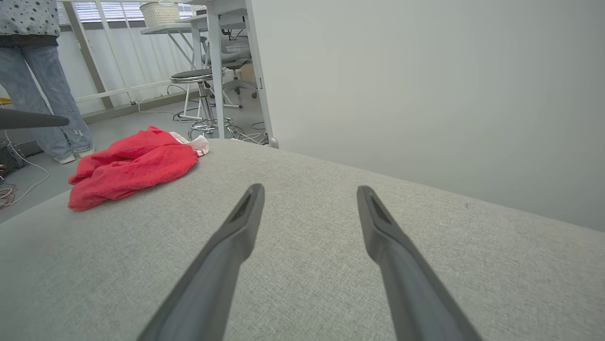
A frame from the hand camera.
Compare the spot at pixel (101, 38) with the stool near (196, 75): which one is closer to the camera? the stool near (196, 75)
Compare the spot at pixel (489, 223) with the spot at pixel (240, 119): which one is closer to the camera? the spot at pixel (489, 223)
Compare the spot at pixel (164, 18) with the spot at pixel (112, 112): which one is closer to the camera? the spot at pixel (164, 18)
